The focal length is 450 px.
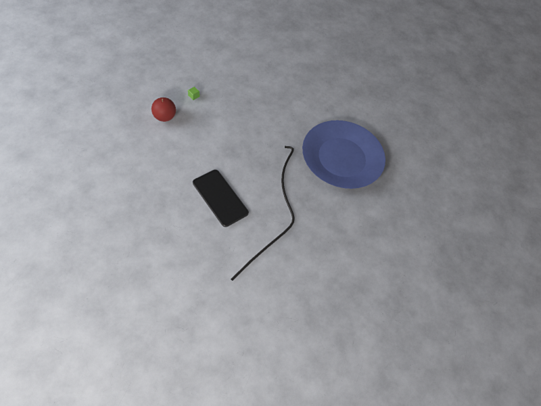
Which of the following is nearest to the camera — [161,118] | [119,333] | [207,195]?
[119,333]

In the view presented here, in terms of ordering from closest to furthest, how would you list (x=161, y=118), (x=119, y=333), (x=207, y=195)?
(x=119, y=333), (x=207, y=195), (x=161, y=118)

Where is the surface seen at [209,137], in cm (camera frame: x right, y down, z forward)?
(-16.1, -17.3, 119.1)

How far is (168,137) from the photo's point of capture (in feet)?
3.857

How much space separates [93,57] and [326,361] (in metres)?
1.036

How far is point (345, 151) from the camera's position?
1215 millimetres

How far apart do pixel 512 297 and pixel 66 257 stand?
1.022 metres

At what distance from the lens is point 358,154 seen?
1.215 meters

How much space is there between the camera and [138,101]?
4.020ft

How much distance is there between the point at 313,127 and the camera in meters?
1.220

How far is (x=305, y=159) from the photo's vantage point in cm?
116.2

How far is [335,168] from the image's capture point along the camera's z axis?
1.181m

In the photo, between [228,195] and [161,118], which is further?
[161,118]

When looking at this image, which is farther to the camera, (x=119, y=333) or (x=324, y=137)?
(x=324, y=137)

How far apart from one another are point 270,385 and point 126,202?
1.730 ft

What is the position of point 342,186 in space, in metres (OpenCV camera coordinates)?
(0.182, -0.042, 1.134)

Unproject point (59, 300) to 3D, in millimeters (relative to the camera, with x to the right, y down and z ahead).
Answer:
(-437, 202, 933)

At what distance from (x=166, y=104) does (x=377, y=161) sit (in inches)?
22.47

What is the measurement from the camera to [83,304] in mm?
933

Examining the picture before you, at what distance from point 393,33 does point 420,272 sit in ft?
2.799

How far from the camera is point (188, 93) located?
1.248 m

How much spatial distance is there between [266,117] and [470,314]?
28.13 inches
